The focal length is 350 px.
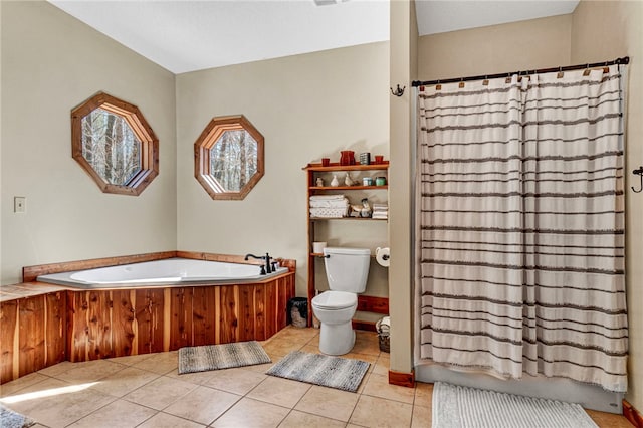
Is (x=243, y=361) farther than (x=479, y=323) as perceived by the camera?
Yes

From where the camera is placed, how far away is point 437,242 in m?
2.23

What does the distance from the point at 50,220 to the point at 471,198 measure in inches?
131

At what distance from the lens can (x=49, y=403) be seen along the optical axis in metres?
2.06

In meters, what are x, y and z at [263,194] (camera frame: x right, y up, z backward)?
(-0.63, 0.22, -3.83)

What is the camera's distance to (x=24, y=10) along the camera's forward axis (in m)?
2.76

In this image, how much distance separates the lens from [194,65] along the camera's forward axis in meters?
4.00

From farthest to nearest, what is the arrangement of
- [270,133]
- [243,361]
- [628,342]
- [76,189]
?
[270,133]
[76,189]
[243,361]
[628,342]

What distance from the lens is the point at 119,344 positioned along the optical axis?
272 centimetres

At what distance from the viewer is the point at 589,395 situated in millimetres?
2031

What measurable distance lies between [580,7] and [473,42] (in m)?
0.71

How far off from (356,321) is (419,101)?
2.14 metres

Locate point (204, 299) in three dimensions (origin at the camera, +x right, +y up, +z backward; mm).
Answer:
(-987, -725, -2938)

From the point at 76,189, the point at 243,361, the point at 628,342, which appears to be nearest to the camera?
the point at 628,342

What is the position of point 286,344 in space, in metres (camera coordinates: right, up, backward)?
(-0.30, -1.13, -3.02)

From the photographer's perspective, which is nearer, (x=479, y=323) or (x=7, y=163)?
(x=479, y=323)

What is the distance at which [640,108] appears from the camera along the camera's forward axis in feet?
5.97

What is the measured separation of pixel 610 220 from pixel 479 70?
1.55 metres

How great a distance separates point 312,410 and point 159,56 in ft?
12.4

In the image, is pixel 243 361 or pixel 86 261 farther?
pixel 86 261

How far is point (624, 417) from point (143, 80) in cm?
484

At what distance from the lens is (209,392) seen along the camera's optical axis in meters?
2.20

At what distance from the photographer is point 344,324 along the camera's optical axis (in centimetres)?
285
